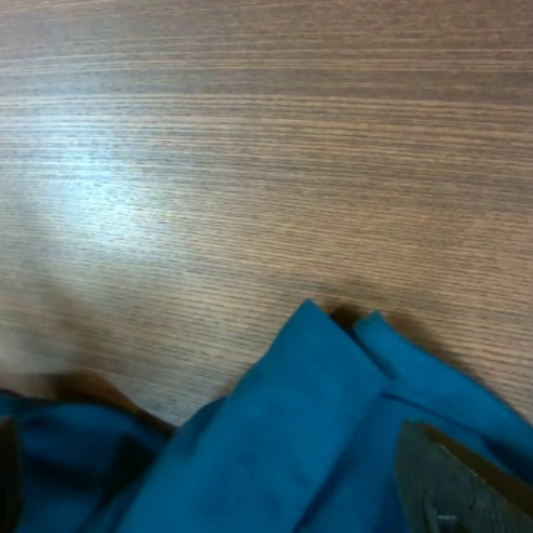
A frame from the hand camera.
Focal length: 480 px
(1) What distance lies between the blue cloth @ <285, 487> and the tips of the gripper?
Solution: About 13.4 centimeters straight-line.
